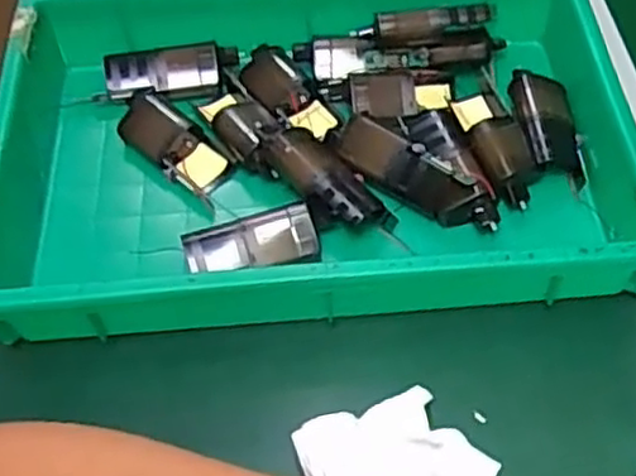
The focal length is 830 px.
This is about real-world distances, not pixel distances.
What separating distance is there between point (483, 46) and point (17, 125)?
30.9 centimetres

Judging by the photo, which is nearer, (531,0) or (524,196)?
(524,196)

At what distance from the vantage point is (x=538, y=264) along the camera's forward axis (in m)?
0.417

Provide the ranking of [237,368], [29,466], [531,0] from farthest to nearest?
[531,0]
[237,368]
[29,466]

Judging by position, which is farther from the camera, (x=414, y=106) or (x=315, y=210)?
(x=414, y=106)

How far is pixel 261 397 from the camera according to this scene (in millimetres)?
460

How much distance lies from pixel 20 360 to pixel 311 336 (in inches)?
6.33

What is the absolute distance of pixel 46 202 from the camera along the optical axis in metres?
0.549

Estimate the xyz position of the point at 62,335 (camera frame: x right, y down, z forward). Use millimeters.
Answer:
(-141, 54, 469)

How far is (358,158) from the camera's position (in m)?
0.519

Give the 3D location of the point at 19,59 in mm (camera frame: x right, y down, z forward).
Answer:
(-189, -113, 541)

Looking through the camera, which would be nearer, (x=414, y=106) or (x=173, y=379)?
(x=173, y=379)

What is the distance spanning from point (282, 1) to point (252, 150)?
0.114 meters

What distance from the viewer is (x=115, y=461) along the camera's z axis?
0.325 meters

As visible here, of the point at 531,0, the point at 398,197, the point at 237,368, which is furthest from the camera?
the point at 531,0

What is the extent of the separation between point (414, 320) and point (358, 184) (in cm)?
9.4

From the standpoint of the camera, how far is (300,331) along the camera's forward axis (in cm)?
46.9

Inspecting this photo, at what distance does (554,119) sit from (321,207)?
160 millimetres

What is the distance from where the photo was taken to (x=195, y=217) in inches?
20.42

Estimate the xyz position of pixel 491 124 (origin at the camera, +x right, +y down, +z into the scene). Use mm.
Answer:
(109, -72, 515)

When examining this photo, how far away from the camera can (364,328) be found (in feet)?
1.535

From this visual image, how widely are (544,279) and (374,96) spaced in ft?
0.611

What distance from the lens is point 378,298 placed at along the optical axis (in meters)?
0.455
